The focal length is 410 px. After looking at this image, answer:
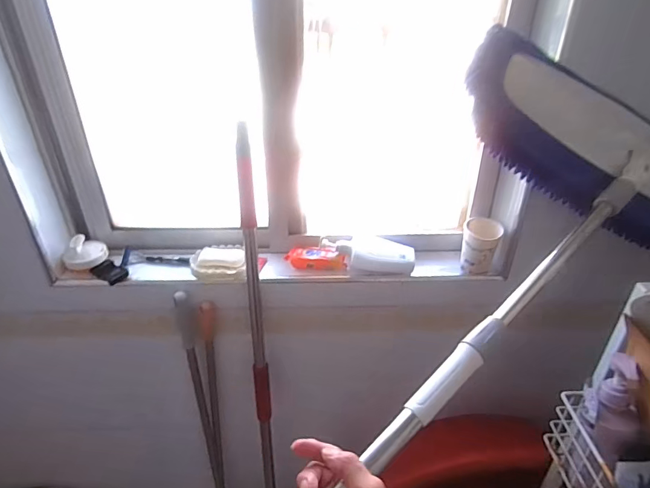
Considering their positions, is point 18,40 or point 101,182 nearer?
point 18,40

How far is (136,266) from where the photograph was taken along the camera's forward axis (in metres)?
0.799

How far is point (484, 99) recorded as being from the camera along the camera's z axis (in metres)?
0.558

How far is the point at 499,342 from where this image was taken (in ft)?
2.850

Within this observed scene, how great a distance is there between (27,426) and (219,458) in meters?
0.586

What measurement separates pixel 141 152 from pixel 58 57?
0.214 m

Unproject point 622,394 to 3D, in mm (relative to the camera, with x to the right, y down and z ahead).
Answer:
(410, 207, 559)

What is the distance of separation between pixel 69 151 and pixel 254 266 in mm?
398

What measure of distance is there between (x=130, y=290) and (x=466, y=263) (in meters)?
1.098

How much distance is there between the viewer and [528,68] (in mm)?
550

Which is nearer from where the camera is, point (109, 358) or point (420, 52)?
point (420, 52)

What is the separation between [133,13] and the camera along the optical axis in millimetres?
754

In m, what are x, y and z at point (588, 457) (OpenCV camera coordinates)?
(0.373, 0.302, 0.574)

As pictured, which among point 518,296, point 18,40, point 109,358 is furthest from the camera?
point 109,358

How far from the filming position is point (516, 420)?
0.828m

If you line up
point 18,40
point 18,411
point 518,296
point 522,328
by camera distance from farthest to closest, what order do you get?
point 18,411, point 522,328, point 18,40, point 518,296

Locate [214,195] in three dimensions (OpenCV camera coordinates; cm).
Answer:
(-26.2, -11.5, 95.8)

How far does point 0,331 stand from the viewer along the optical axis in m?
1.058

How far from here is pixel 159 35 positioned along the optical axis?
2.628 ft

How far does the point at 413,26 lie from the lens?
81.7cm

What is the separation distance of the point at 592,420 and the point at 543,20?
592 millimetres

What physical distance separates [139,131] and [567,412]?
0.920 m
